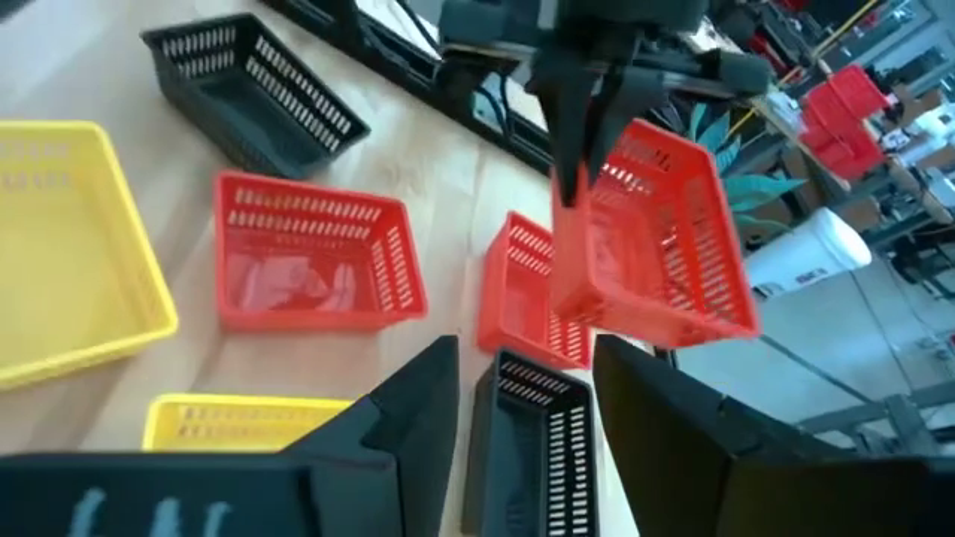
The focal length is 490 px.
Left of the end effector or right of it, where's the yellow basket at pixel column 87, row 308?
Left.
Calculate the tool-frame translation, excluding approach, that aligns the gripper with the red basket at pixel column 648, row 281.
Right: 10.9 cm / down: 6.9 cm.
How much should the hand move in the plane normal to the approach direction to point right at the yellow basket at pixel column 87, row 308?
Left: 25.3 cm / down: 7.0 cm.
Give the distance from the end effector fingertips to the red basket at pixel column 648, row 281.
25.3 cm.
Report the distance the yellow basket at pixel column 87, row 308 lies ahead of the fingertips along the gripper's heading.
17.5 cm.
